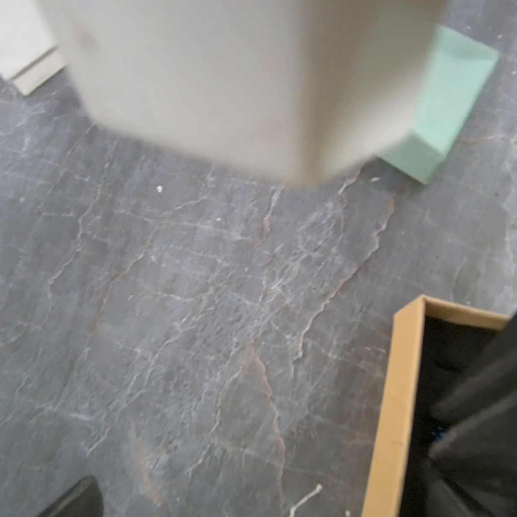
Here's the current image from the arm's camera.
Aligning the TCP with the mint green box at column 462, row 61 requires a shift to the right.
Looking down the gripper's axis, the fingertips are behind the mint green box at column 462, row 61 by 9.0 cm.
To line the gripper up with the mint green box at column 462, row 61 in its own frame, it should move 7.5 cm right and 10.4 cm up.
